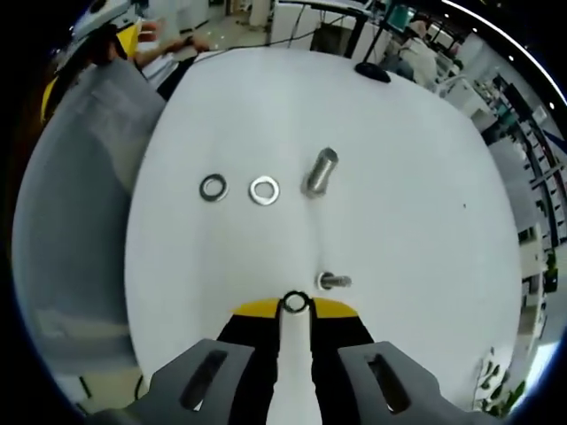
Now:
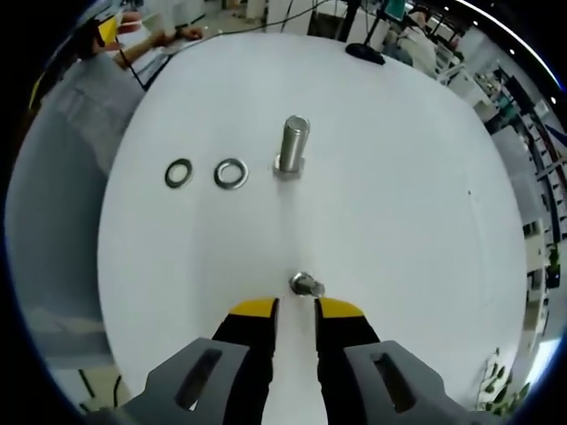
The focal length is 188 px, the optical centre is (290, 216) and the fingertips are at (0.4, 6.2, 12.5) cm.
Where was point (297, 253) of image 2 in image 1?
[321, 258]
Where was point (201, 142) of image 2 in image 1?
[227, 158]
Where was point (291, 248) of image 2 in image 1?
[316, 254]
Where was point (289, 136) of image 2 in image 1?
[321, 165]
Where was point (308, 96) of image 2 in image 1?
[325, 117]
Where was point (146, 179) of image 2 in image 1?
[179, 191]
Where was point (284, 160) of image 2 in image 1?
[312, 181]
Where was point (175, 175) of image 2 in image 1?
[210, 189]
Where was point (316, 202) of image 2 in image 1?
[337, 216]
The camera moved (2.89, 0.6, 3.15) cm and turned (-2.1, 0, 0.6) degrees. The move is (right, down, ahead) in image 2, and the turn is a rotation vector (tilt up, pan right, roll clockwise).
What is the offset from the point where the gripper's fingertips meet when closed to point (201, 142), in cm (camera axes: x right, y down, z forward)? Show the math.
Match in image 1: (227, 158)
Lens distortion: too large to triangulate
Depth by eye ≈ 18.8 cm
Right of the camera ≈ -10.2 cm
Down from the camera ≈ -8.5 cm
From the fingertips = (right, down, depth) − fingertips = (-10.2, -8.5, 18.8) − (0.4, 6.2, 12.5) = (-10.6, -14.7, 6.3) cm
Would the fingertips close on that exact spot? no
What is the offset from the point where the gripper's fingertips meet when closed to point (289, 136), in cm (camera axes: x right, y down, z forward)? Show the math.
Match in image 1: (321, 165)
Lens distortion: small
With the camera's turn undone = (321, 165) rotated by (2.1, 0, -0.6) degrees = (321, 157)
Shift in x = 321 − 289 = 32 px
Pixels from centre = 321 − 290 = 31 px
Depth = (focal length × move right − pixels from centre × move ahead) ÷ shift = (188 × 2.89 − 31 × 3.15) ÷ 32 = (543.32 − 97.65) ÷ 32 = 445.67 ÷ 32 = 13.9 cm
Right of the camera ≈ -0.1 cm
Down from the camera ≈ -6.3 cm
From the fingertips = (right, down, depth) − fingertips = (-0.1, -6.3, 13.9) − (0.4, 6.2, 12.5) = (-0.5, -12.5, 1.4) cm
Would the fingertips close on that exact spot? no
